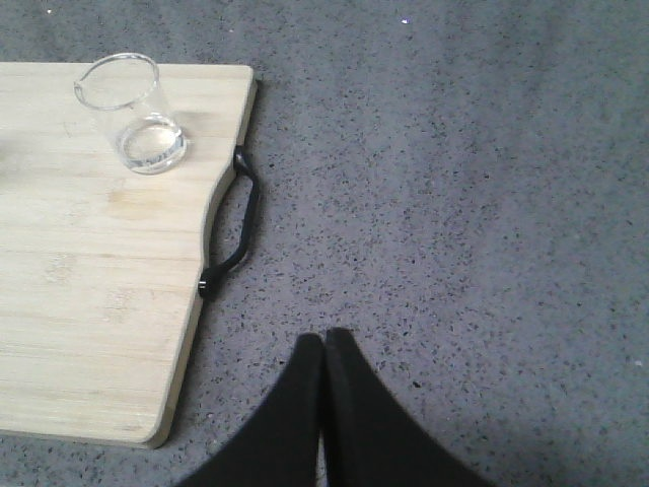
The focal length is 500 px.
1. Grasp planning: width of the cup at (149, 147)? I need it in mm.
The cup at (149, 147): about 44 mm.
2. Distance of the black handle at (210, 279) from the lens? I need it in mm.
Somewhere near 286 mm.
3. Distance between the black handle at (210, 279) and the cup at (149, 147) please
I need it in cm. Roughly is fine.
~10 cm
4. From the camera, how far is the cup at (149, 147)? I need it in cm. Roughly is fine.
Maybe 32 cm.
